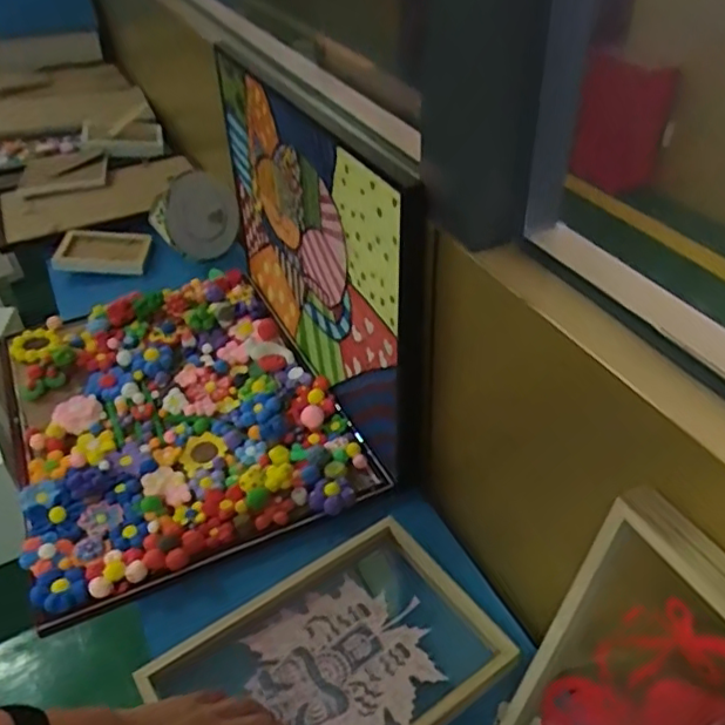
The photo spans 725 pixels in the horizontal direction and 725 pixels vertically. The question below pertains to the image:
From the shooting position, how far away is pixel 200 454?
0.86 meters

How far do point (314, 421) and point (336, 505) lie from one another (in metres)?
0.14

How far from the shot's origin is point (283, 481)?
2.563ft

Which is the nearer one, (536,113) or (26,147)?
(536,113)

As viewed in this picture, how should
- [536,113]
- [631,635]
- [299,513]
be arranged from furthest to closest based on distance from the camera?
[299,513]
[536,113]
[631,635]

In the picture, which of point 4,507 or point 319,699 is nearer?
point 319,699

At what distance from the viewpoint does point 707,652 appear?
404 millimetres

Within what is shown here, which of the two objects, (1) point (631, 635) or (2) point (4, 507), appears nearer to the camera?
(1) point (631, 635)

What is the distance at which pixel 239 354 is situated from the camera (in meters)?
1.02

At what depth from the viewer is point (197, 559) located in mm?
734

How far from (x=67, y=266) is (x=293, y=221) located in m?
0.56

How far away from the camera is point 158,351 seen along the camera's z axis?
1.02m

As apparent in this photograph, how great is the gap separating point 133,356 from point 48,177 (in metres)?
0.86

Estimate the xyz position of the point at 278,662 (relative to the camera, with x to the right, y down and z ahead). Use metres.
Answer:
(-0.080, 0.285, 0.649)

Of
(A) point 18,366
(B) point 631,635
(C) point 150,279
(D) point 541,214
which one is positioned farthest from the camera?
(C) point 150,279

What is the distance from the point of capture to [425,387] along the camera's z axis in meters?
0.73

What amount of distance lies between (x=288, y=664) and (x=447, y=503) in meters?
0.27

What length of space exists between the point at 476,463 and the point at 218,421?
346 millimetres

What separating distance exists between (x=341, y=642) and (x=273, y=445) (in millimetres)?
277

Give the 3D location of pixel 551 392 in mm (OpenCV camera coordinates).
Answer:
(206, 33, 744)

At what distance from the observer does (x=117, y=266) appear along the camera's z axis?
1.25 meters

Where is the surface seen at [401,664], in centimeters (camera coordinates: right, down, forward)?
(3.7, 28.3, 64.0)

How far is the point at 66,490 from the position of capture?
80.5cm
